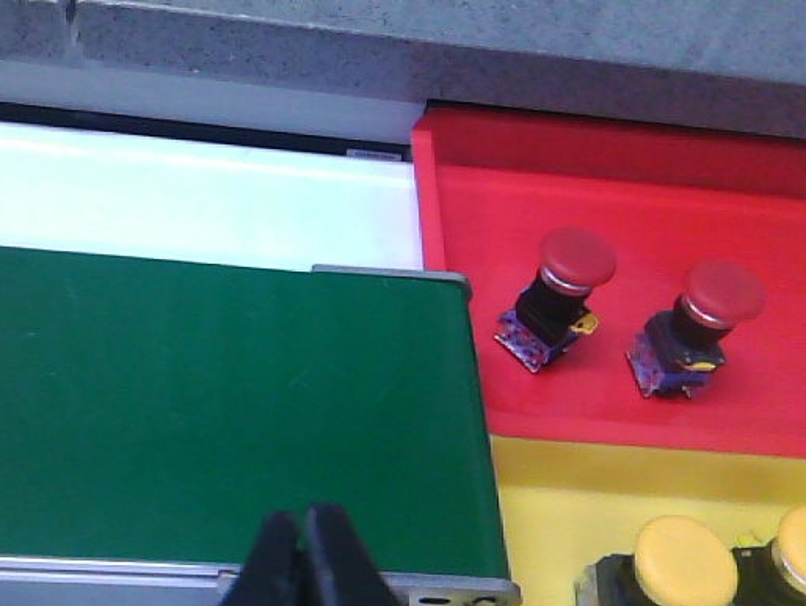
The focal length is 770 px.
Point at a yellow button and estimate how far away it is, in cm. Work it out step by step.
Location: (686, 569)
Endpoints: (635, 564), (734, 564)
Apparent size = 734 − 635 = 99 px
Real size ≈ 3.6 cm
Depth = focal length × real size / apparent size = 770 × 3.6 / 99 = 28.0 cm
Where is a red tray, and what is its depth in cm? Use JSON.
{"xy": [678, 197], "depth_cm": 53.1}
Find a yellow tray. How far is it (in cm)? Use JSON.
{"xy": [577, 501], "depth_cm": 38.5}
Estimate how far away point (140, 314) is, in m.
0.345
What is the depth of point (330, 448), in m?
0.316
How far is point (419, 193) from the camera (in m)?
0.469
